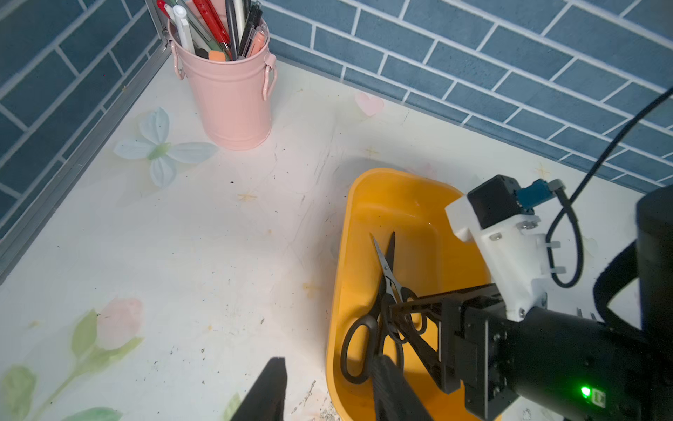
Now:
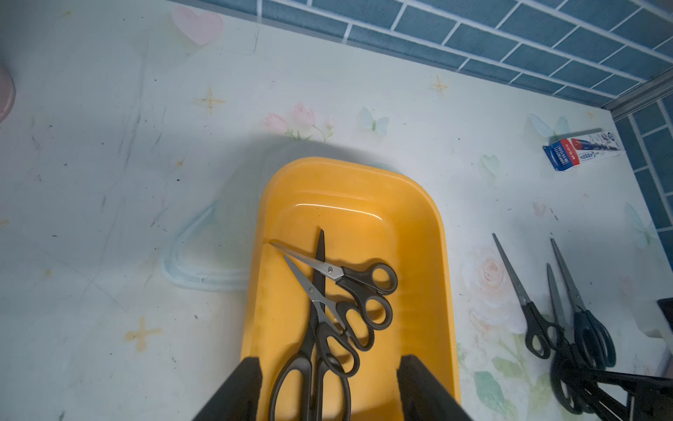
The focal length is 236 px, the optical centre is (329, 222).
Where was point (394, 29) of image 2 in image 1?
[506, 123]
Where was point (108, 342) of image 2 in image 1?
[293, 285]
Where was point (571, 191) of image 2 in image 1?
out of view
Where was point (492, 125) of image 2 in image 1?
[593, 214]
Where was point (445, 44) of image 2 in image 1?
[550, 139]
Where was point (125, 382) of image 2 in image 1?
[297, 315]
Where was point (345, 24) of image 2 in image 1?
[466, 114]
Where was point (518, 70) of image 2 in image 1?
[624, 171]
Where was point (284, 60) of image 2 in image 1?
[419, 132]
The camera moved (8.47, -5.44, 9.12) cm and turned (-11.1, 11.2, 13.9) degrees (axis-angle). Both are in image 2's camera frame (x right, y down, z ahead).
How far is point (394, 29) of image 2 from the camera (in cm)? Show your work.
In image 1: (506, 123)
Lens distortion: small, but non-square pixels can throw off triangulation
Estimated depth ≈ 34.4 cm
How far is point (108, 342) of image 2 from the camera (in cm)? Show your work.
In image 1: (293, 285)
Lens distortion: small, but non-square pixels can throw off triangulation
Estimated depth ≈ 17.9 cm
